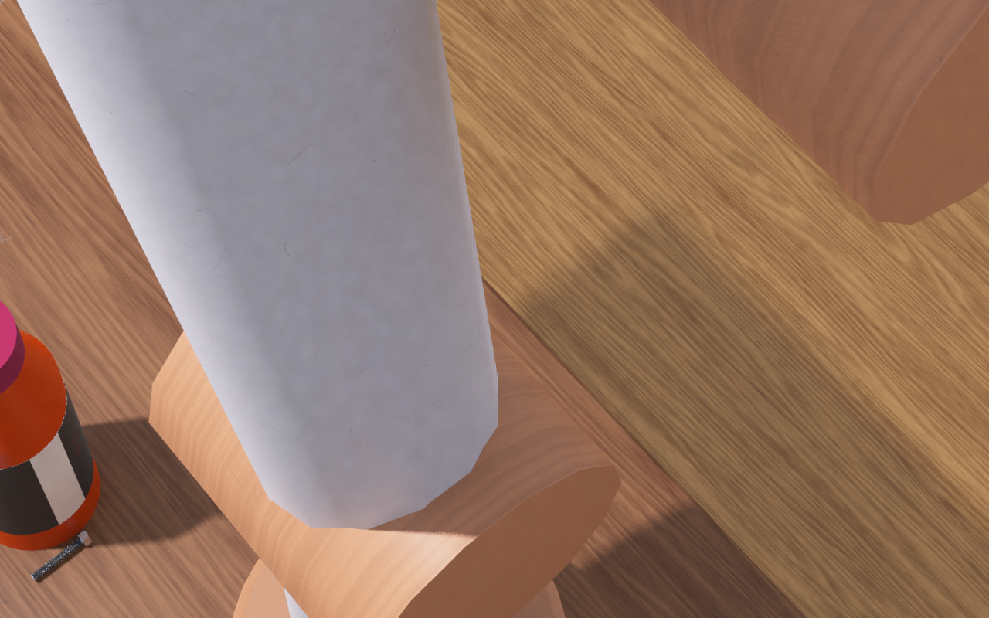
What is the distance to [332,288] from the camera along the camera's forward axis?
1.206ft

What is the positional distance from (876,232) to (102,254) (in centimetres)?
113.7

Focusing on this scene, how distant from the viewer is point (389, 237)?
36.3cm

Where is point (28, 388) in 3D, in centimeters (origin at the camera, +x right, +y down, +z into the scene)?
(-13.9, 2.4, 63.4)

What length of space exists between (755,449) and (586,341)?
16.4cm

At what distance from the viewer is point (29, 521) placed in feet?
2.262

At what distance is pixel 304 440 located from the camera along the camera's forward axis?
43.6cm

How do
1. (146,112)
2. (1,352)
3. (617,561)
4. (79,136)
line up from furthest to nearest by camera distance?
(79,136)
(617,561)
(1,352)
(146,112)

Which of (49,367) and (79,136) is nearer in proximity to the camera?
(49,367)

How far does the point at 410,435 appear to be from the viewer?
44.2 centimetres

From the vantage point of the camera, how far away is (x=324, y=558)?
49.5 cm

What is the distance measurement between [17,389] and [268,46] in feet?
1.179

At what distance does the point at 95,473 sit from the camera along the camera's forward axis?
2.341ft

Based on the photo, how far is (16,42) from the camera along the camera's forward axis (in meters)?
0.804

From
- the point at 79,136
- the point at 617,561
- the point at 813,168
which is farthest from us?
the point at 813,168

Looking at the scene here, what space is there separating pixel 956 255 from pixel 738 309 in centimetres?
19.3

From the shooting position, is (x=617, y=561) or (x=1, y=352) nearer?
(x=1, y=352)

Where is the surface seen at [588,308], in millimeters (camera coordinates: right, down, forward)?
(78, 0, 1764)

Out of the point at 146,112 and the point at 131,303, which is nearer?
the point at 146,112

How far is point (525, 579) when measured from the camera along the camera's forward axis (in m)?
0.535

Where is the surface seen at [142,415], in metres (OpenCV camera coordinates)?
(-0.121, 0.037, 0.735)

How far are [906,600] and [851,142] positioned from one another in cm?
139.6

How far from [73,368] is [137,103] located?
449 millimetres
